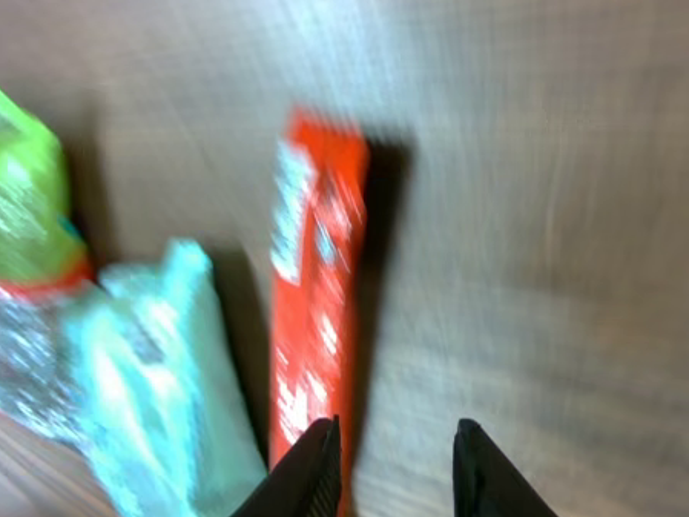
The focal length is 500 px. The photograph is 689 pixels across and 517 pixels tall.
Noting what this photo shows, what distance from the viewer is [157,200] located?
0.184 meters

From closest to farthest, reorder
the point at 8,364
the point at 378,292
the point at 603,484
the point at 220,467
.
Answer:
the point at 603,484, the point at 378,292, the point at 220,467, the point at 8,364

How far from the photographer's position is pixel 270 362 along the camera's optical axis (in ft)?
0.553

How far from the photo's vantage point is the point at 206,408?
16.0cm

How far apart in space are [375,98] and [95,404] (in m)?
0.141

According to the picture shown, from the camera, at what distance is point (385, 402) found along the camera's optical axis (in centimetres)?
14.2

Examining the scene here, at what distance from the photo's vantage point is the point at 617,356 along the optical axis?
0.325 ft

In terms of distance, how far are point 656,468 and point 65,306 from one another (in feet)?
0.669

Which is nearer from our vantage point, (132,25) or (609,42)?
(609,42)

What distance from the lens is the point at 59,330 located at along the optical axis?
209 millimetres

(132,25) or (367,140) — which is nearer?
(367,140)

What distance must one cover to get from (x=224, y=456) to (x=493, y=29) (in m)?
0.145

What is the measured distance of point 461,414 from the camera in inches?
5.02

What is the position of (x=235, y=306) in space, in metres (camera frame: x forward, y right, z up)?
(0.172, -0.036, -0.016)

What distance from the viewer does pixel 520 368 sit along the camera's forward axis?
0.114m

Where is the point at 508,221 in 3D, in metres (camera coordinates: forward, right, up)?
(0.107, 0.036, 0.008)

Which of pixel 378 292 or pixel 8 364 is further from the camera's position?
pixel 8 364

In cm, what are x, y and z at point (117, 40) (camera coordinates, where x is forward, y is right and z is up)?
(17.4, -7.5, 7.3)

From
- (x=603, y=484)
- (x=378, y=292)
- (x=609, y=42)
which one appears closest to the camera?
(x=609, y=42)

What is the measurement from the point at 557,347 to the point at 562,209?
3.1 centimetres

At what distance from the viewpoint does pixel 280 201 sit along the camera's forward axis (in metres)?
0.147

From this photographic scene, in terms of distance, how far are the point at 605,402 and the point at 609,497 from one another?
0.079ft

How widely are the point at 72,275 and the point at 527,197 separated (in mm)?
183
